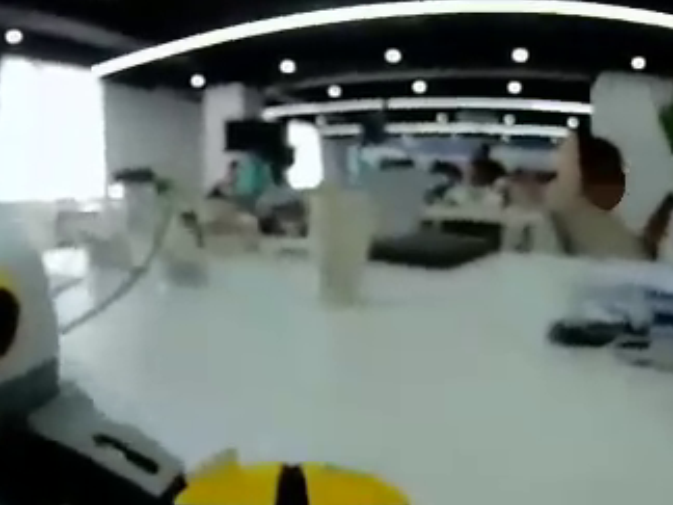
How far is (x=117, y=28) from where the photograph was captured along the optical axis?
4032 mm

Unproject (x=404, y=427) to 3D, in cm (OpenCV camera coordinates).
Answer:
(4.3, 10.5, 25.2)

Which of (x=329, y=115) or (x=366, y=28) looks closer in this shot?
(x=366, y=28)

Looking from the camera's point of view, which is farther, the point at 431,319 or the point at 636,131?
the point at 636,131

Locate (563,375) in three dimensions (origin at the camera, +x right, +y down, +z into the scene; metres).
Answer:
(0.188, 0.097, 0.317)

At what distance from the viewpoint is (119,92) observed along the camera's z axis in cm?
486.1

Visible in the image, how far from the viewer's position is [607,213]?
1.452m

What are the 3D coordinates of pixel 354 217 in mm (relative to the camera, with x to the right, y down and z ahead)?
(22, -43, 531)

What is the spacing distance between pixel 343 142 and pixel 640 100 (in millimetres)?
3862

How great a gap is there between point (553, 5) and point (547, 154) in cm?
243.3

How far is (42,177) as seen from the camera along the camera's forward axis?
4.010 meters

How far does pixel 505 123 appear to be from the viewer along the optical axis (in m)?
5.480

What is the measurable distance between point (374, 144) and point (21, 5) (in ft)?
12.609

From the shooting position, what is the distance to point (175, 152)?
562.2 cm

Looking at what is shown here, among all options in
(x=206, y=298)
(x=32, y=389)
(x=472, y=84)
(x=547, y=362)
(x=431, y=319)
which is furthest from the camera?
(x=472, y=84)

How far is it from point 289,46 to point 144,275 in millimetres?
5306

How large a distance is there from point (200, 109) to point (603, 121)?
17.868 ft

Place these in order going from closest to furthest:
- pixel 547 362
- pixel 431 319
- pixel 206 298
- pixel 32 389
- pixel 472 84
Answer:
pixel 32 389
pixel 547 362
pixel 431 319
pixel 206 298
pixel 472 84

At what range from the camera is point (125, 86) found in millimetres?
4910

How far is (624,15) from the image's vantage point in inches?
122.93

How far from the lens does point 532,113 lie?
17.838ft

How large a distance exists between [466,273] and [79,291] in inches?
24.43

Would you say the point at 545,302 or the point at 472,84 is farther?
the point at 472,84
